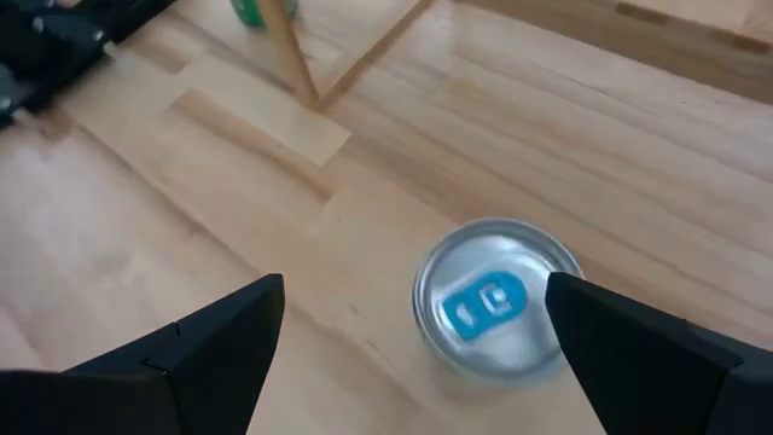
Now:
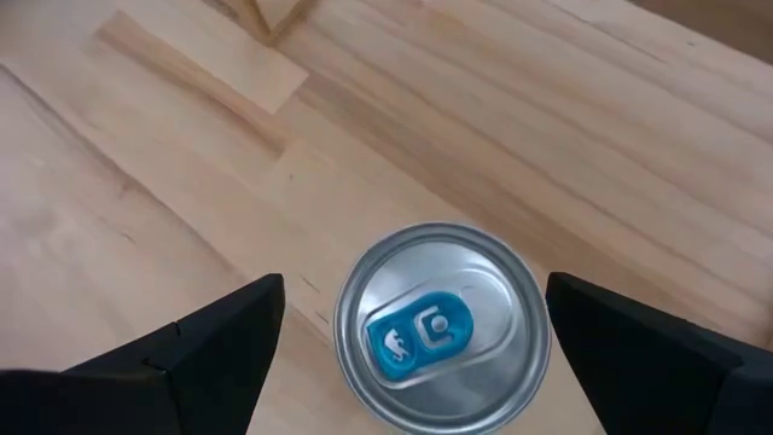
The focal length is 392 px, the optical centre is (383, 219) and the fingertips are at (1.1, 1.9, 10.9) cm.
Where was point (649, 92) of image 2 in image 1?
[652, 142]
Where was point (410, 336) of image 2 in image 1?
[476, 305]
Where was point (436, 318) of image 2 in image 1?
[496, 291]
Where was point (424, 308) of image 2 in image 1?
[486, 284]
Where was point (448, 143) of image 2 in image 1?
[476, 187]
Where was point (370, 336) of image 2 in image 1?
[443, 307]
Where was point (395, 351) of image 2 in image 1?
[465, 317]
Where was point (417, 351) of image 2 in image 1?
[483, 315]
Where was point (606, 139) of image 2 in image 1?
[621, 182]
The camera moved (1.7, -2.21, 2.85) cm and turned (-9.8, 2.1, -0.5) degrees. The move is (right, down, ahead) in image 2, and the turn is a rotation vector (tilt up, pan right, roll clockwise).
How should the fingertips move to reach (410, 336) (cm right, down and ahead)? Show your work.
Same point in image 1: (476, 305)
Lens distortion: small
Without the rotation = (476, 305) rotated by (9.8, -2.1, 0.5) degrees = (459, 237)
Parallax in y = 237 - 336 = -99 px
Pixels from centre = 237 - 219 = 18 px
Depth = (focal length * move down - pixels from centre * move ahead) / parallax = (392 * (-2.21) - 18 * 2.85) / (-99) = (-866.32 - 51.3) / (-99) = -917.62 / (-99) = 9.3 cm
Right of the camera = (x - centre x) * depth / focal length = (410 - 383) * 9.3 / 392 = 0.6 cm
Down from the camera = (y - centre y) * depth / focal length = (336 - 219) * 9.3 / 392 = 2.8 cm
Offset = (right, down, depth) - fingertips = (0.6, 2.8, 9.3) - (1.1, 1.9, 10.9) = (-0.5, 0.9, -1.6) cm
Between the fingers? yes
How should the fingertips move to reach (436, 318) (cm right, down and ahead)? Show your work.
Same point in image 1: (496, 291)
Lens distortion: small
Without the rotation = (496, 291) rotated by (9.8, -2.1, 0.5) degrees = (479, 224)
Parallax in y = 224 - 318 = -94 px
Pixels from centre = 224 - 219 = 5 px
Depth = (focal length * move down - pixels from centre * move ahead) / parallax = (392 * (-2.21) - 5 * 2.85) / (-94) = (-866.32 - 14.25) / (-94) = -880.57 / (-94) = 9.4 cm
Right of the camera = (x - centre x) * depth / focal length = (436 - 383) * 9.4 / 392 = 1.3 cm
Down from the camera = (y - centre y) * depth / focal length = (318 - 219) * 9.4 / 392 = 2.4 cm
Offset = (right, down, depth) - fingertips = (1.3, 2.4, 9.4) - (1.1, 1.9, 10.9) = (0.2, 0.5, -1.5) cm
Between the fingers? yes
